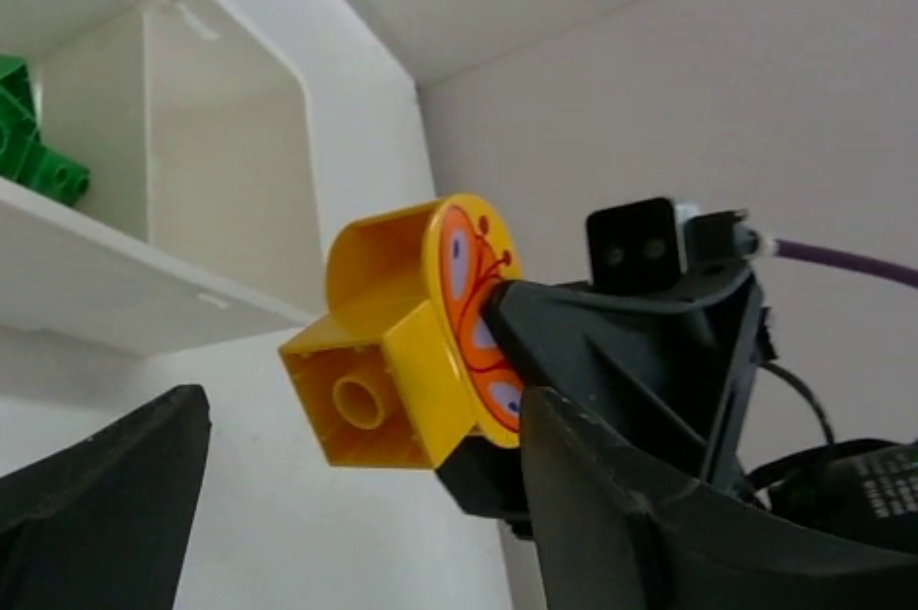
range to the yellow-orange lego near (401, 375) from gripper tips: 9 millimeters.
